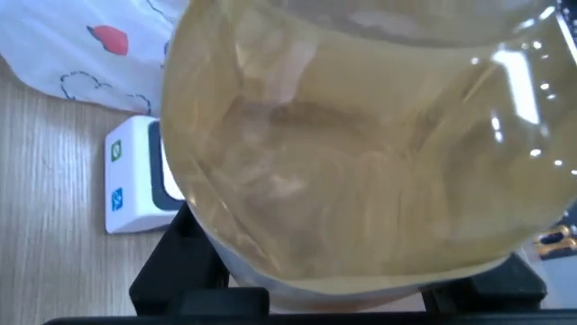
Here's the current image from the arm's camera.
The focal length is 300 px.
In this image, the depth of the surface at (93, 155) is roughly 0.264 m.
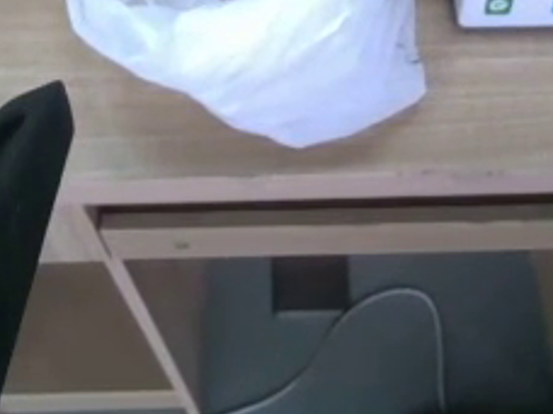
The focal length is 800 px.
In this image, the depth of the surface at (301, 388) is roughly 1.137 m.
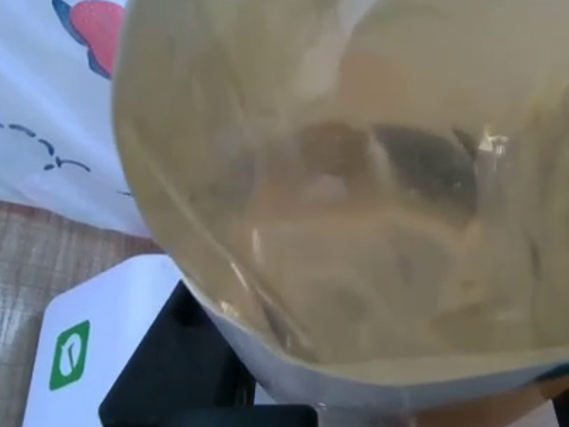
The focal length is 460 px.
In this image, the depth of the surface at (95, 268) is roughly 0.186 m.
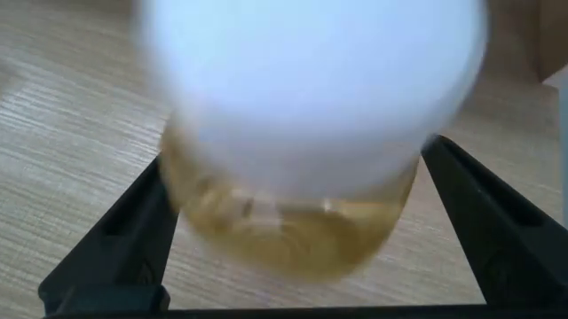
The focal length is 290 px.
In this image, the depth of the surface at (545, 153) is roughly 0.230 m.
